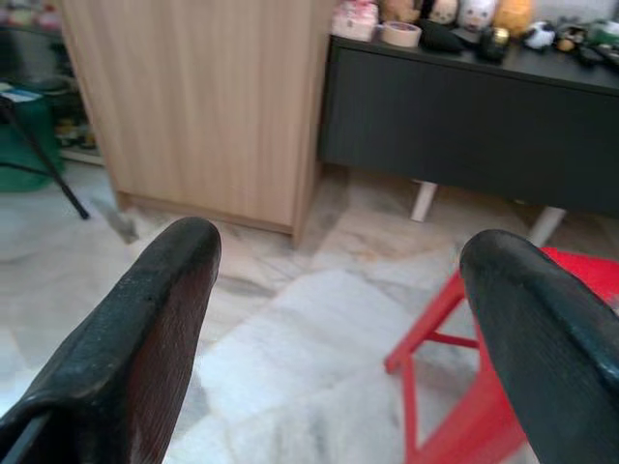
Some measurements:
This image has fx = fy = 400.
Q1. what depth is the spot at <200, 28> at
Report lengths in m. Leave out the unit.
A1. 0.801

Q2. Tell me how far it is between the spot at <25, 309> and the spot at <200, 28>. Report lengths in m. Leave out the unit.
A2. 0.773

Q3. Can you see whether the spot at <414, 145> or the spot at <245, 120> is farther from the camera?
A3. spot at <414, 145>

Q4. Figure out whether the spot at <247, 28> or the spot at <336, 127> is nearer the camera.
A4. spot at <247, 28>

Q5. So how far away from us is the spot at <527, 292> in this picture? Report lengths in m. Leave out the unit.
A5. 0.074

